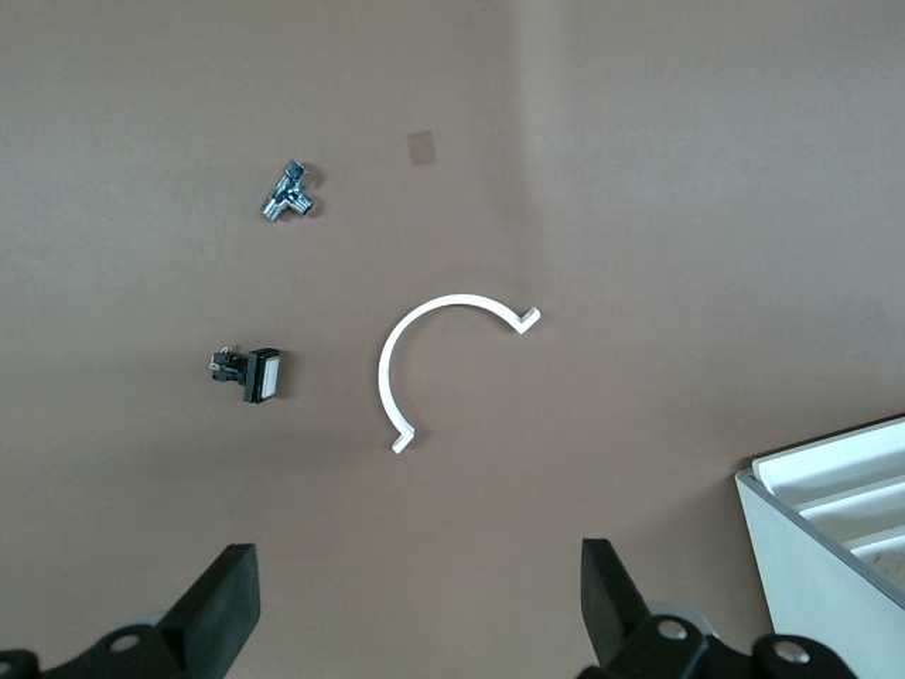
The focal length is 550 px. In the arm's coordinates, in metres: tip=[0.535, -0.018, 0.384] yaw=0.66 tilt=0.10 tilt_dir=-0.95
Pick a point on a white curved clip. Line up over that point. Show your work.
White curved clip: at (519, 324)
Where the gripper would land: (447, 336)
Offset right in the picture ≈ 0.070 m
Offset up in the picture ≈ 0.012 m
Picture right, in the arm's axes = (cos(yaw), sin(yaw)) = (cos(0.66), sin(0.66)) = (0.790, 0.613)
Picture up, in the arm's axes = (-sin(yaw), cos(yaw)) = (-0.613, 0.790)
Move = offset right × picture right + offset up × picture up = 0.070 × (0.790, 0.613) + 0.012 × (-0.613, 0.790) = (0.048, 0.052) m
New position = tip + move = (0.535, -0.018) + (0.048, 0.052) = (0.583, 0.034) m
Distance to move = √(0.048² + 0.052²) = 0.071 m
Lined up to begin with (within 0.02 m)? 0.071 ≥ 0.02, so no
